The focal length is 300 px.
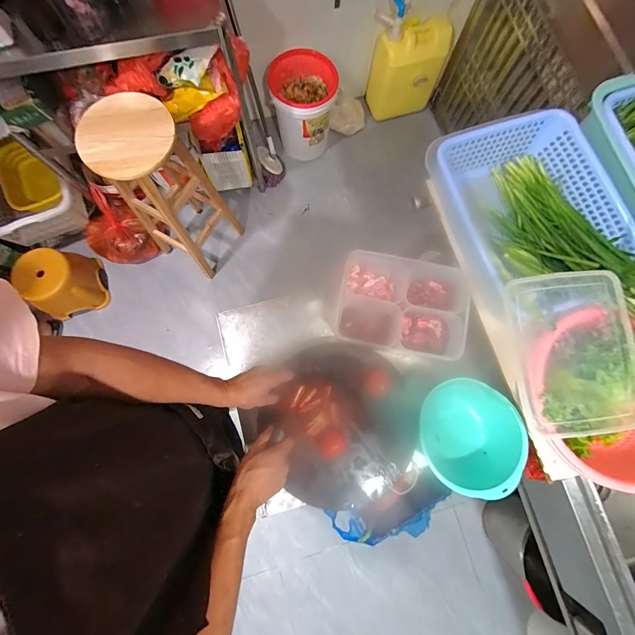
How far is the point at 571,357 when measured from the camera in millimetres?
550

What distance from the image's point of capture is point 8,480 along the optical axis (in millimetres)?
212

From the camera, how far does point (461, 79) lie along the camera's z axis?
5.171 feet

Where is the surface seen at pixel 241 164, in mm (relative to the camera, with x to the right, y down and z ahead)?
(-349, -705, 1391)

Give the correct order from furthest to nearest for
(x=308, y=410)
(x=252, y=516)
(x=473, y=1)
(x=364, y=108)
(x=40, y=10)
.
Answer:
(x=364, y=108) → (x=473, y=1) → (x=40, y=10) → (x=308, y=410) → (x=252, y=516)

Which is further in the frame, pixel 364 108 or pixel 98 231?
pixel 364 108

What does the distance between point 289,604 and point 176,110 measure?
2035 millimetres

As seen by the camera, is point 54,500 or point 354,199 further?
point 354,199

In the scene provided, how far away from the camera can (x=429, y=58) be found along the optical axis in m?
1.505

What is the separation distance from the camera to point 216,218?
4.288 feet

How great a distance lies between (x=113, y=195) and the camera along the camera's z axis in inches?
56.18

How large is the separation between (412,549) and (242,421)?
1.178m

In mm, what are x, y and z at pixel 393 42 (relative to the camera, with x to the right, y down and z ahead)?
(358, -1296, 1420)

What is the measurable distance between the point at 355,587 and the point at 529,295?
1.406 meters

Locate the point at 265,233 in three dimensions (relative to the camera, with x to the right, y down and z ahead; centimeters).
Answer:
(-26.9, -43.8, 156.5)

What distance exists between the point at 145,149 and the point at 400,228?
1073mm

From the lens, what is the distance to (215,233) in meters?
1.525

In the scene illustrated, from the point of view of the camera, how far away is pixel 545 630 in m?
1.176

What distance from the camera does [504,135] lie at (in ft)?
2.270

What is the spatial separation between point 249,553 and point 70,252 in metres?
1.669

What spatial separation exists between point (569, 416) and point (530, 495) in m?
0.877

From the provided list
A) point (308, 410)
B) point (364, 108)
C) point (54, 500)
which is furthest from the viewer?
point (364, 108)
